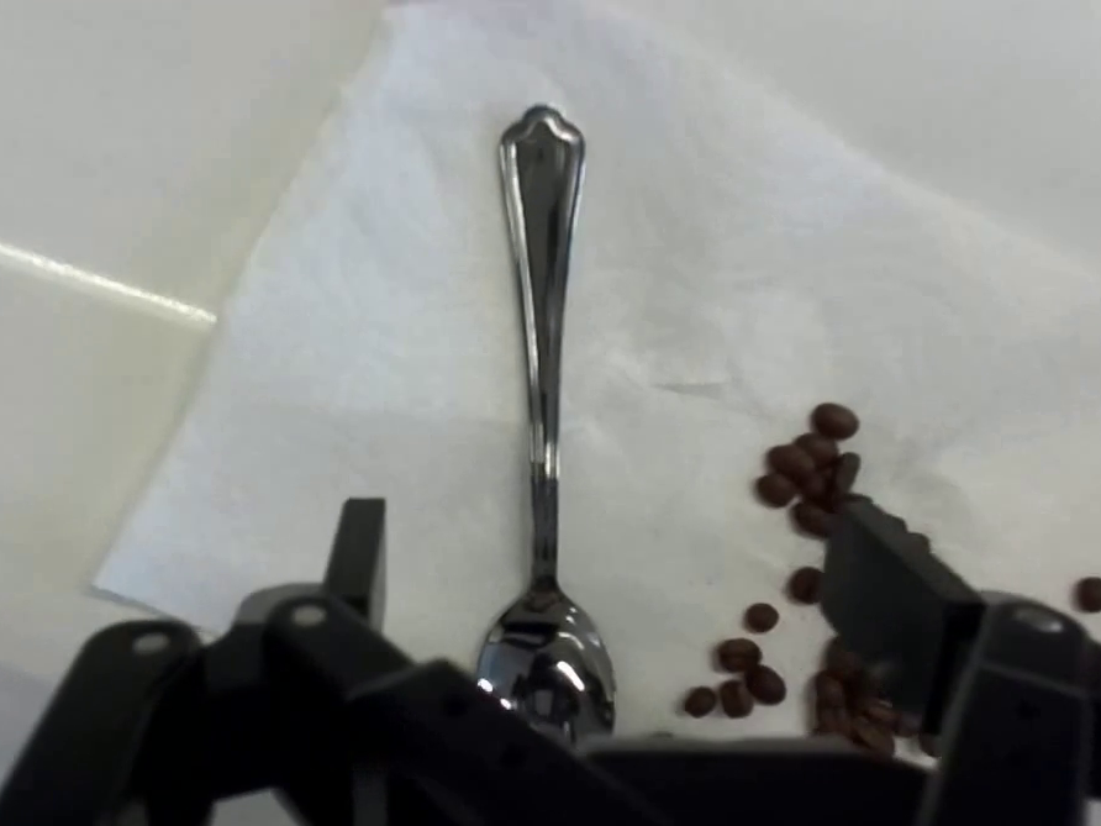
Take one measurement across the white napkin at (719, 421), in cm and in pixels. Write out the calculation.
True size ~ 15.2 cm
Edges: (619, 710), (821, 129)
Apparent size = sqrt((821 - 619)**2 + (710 - 129)**2) = 615 px
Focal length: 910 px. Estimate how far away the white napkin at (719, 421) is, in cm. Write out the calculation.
Distance from the camera = focal length * true size / apparent size = 910 * 15.2 / 615 = 22.5 cm
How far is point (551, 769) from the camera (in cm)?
8.3
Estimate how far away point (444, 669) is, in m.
0.099
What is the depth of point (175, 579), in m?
0.238
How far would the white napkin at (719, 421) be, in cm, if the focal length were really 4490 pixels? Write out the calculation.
Distance from the camera = focal length * true size / apparent size = 4490 * 15.2 / 615 = 111.0 cm
